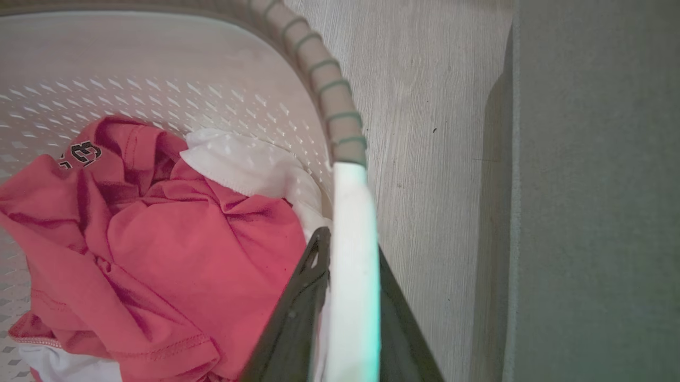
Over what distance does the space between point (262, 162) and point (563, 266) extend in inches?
8.17

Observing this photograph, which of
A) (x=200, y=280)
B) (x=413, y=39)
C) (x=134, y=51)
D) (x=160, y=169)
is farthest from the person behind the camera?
(x=413, y=39)

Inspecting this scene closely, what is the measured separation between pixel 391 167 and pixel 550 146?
199 mm

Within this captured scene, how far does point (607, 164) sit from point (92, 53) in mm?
286

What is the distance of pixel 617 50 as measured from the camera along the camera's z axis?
14.2cm

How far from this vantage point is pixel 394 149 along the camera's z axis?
1.230 ft

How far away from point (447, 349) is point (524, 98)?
29.0 cm

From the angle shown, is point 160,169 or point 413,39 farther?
point 413,39

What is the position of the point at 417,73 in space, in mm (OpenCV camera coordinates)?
(120, -176, 397)

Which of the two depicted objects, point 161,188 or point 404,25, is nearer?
point 161,188

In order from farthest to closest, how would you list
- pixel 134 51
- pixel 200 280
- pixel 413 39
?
pixel 413 39, pixel 200 280, pixel 134 51

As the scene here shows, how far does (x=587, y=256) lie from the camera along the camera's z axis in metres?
0.148

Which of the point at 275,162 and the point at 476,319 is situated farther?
the point at 476,319

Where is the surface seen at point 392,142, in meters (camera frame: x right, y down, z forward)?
(0.077, -0.066, 0.377)

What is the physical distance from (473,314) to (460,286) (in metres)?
0.035

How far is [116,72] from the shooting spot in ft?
0.465

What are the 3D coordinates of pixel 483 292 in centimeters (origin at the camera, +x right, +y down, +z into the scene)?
(18.0, 13.0, 32.3)

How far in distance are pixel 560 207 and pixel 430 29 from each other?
0.359 meters

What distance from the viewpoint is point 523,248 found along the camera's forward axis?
20.6 cm

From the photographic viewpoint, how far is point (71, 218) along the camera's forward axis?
0.156 m

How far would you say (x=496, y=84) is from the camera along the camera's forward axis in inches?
14.92

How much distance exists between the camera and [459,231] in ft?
1.122

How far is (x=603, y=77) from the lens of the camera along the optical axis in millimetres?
149
